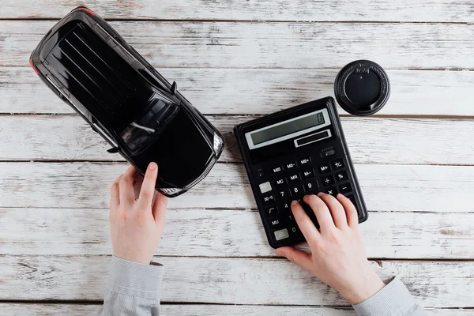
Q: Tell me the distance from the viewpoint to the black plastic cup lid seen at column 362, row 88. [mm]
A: 923 millimetres.
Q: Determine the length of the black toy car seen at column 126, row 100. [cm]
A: 32 centimetres.
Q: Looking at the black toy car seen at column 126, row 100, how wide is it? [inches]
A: 5 inches.
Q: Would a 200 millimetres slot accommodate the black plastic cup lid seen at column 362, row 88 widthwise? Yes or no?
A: Yes.
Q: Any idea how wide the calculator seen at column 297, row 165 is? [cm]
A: 19 centimetres.
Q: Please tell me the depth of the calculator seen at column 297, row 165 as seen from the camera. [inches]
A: 37 inches.
